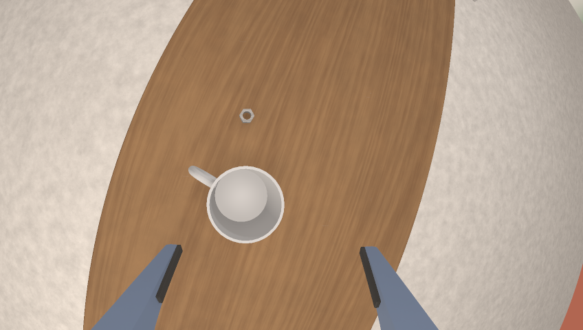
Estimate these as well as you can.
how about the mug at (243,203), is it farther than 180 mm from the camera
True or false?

true

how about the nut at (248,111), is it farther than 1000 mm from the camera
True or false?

false

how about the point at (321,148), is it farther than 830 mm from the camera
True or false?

false

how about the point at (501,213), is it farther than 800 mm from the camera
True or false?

true

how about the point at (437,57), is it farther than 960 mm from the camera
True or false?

false

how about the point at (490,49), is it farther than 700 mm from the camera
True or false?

true

